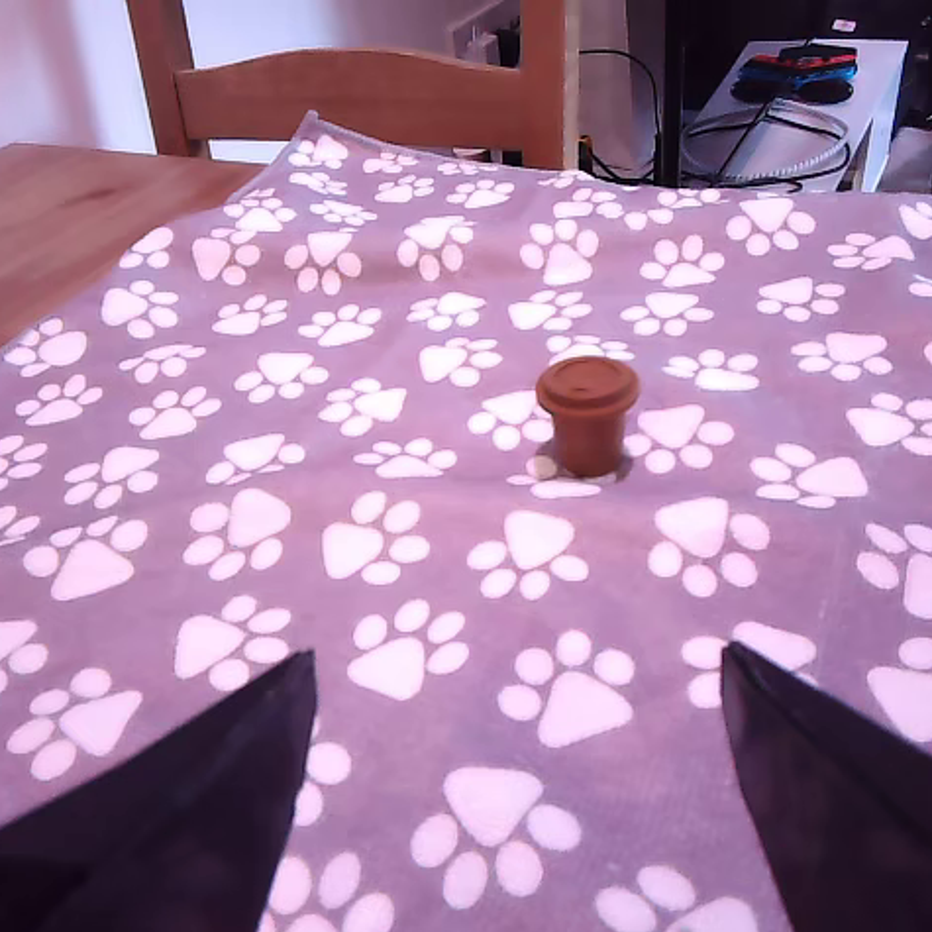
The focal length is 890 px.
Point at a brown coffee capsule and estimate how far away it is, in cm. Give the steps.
Location: (587, 393)
Endpoints: (587, 358), (587, 475)
Size in the image = 475 − 358 = 117 px
Real size ≈ 3.6 cm
Distance = focal length × real size / size in the image = 890 × 3.6 / 117 = 27.4 cm
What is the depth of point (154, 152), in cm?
74.1
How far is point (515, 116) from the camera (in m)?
0.569
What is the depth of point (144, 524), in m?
0.276
